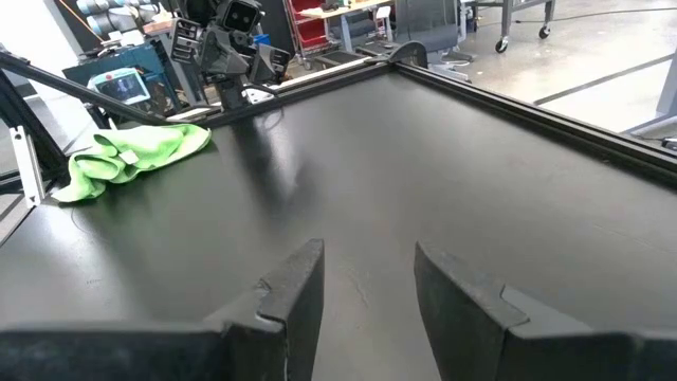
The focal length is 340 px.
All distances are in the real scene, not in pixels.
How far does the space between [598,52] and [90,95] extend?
13.612 feet

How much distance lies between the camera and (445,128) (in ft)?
1.678

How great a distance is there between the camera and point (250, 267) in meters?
0.343

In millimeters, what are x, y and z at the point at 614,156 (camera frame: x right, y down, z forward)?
(301, -40, 371)

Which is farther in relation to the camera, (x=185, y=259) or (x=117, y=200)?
(x=117, y=200)

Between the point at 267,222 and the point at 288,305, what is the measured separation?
1.139ft

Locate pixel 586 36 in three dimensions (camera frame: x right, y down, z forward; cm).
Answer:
(273.5, -171.9, 374.1)

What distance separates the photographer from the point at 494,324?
6.1cm

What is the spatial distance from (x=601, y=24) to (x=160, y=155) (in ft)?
16.777

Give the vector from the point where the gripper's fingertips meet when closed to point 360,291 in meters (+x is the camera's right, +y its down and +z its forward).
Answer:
(0.008, 0.066, 0.181)

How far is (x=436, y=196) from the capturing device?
378 millimetres

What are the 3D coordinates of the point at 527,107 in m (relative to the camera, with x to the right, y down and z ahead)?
(0.269, -0.121, 0.486)

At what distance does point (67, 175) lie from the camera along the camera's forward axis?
645mm

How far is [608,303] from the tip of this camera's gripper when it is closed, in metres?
0.228

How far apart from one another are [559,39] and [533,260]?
15.069 feet

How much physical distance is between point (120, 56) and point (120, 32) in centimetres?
17.9

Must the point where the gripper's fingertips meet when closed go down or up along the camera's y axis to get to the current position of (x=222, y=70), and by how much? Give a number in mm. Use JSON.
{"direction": "up", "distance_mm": 191}

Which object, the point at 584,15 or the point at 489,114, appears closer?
the point at 489,114

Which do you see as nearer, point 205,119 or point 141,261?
point 141,261

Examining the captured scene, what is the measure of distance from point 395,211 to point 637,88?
3232 millimetres

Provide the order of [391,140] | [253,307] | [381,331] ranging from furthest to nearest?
[391,140]
[381,331]
[253,307]

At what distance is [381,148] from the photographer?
0.498 metres

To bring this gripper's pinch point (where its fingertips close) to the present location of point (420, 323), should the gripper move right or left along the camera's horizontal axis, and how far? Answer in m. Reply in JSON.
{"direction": "right", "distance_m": 0.050}

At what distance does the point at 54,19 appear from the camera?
3295 mm

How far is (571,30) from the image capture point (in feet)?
13.174

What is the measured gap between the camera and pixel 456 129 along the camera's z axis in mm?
501

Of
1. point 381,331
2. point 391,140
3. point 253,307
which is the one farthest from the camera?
point 391,140
